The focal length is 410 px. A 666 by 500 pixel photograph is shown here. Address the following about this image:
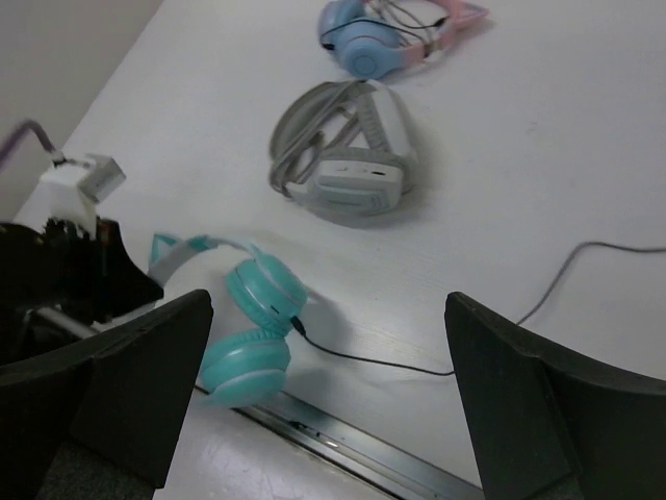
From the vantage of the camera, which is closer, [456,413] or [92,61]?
[456,413]

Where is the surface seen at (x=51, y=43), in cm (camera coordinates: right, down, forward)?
(-51.1, -35.8, 71.0)

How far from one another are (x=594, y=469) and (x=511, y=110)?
0.533m

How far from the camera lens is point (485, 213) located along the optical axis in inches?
18.82

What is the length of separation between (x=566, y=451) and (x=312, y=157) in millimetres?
541

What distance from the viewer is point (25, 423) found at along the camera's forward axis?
6.3cm

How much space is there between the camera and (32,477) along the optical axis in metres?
0.068

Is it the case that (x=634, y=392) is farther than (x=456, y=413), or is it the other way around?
(x=456, y=413)

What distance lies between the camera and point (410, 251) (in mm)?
487

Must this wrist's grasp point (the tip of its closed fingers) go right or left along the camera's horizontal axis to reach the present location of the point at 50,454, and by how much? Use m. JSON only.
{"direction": "left", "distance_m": 0.044}

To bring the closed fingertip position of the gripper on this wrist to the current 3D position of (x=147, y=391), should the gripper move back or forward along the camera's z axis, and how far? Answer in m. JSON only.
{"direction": "back", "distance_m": 0.048}

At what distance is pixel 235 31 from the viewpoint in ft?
2.460

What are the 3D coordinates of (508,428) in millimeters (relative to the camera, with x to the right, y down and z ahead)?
(38, 42, 93)

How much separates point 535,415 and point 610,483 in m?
0.019

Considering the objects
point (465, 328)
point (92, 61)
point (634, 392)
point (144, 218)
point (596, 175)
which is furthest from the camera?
point (92, 61)

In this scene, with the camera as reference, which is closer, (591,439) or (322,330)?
(591,439)

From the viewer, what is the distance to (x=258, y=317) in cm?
37.2

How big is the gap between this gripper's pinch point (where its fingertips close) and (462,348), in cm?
5.0

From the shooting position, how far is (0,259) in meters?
0.266

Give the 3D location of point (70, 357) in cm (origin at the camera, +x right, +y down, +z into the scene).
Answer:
(-5.7, 2.3, 8.4)

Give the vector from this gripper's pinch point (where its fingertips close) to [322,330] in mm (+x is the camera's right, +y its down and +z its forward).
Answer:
(-18, 79, 332)

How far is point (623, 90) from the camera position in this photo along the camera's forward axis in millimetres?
487

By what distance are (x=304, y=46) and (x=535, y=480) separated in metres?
0.718

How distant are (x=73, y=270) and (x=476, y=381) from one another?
1.218 ft

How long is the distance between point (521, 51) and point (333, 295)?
1.366 ft

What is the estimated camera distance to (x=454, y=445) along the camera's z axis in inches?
15.62

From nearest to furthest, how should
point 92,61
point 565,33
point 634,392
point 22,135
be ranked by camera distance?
point 634,392, point 565,33, point 22,135, point 92,61
